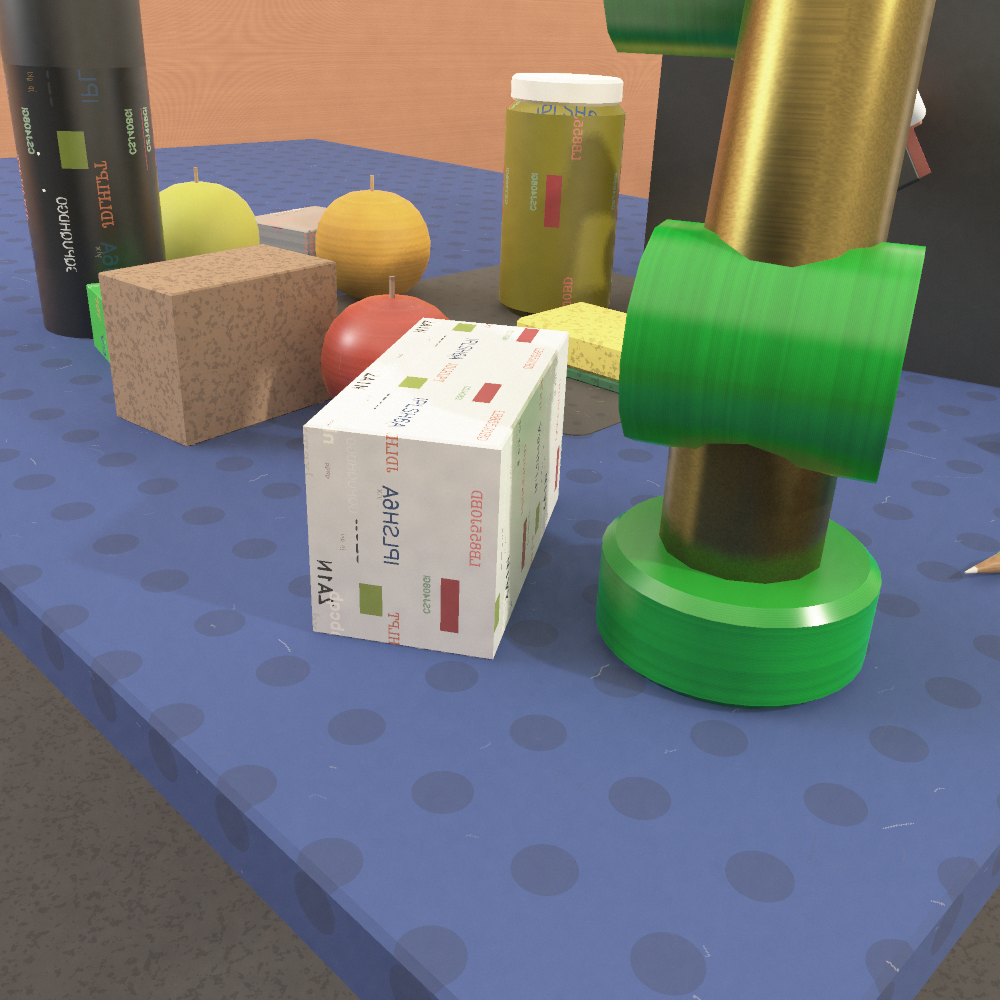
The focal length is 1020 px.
- nearer of the jar at pixel 560,191 and the surface at 855,395: The surface at 855,395
- front-most of the surface at 965,546, the box at pixel 435,485: The box at pixel 435,485
- camera range to the surface at 442,244: 896 mm
- the surface at 573,256 z-depth: 658 mm
- the surface at 26,305 camera range: 673 mm
- nearer the camera, the surface at 351,729 or the surface at 896,414: The surface at 351,729
